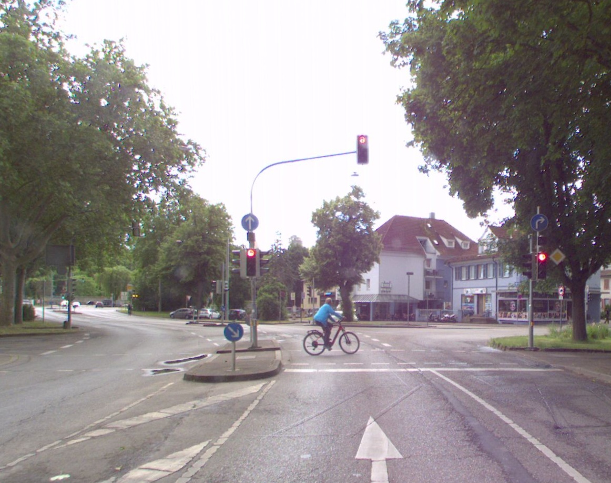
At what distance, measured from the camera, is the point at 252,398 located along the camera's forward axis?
8487 millimetres

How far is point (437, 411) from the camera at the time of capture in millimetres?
6893

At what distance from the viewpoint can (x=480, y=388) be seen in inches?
340

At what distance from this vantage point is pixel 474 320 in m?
52.7

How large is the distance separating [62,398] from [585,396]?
8.98 m

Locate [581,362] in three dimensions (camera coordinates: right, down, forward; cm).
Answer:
(747, 317, 1243)

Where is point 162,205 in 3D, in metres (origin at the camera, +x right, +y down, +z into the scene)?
(-9.16, -2.19, 37.50)

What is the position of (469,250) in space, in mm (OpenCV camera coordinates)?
(20017, 934, 59568)

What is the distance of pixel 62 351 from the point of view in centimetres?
2021

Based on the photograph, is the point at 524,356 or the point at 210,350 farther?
the point at 210,350

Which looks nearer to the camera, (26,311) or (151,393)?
(151,393)

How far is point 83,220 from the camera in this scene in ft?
144

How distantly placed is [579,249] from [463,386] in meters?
12.9

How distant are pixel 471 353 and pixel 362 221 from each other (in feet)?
89.6

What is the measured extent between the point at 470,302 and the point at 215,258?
4045 centimetres

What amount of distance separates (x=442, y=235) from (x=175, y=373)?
60.6 m

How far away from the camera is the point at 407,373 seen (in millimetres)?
10928

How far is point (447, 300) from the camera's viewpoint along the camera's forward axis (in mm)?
66245

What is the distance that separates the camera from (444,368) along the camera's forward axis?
11708mm

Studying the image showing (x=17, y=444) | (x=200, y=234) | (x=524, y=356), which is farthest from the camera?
(x=200, y=234)

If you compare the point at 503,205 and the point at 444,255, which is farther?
the point at 444,255

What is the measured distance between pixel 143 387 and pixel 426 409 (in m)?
5.96

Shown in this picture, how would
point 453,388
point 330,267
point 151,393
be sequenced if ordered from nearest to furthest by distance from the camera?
1. point 453,388
2. point 151,393
3. point 330,267
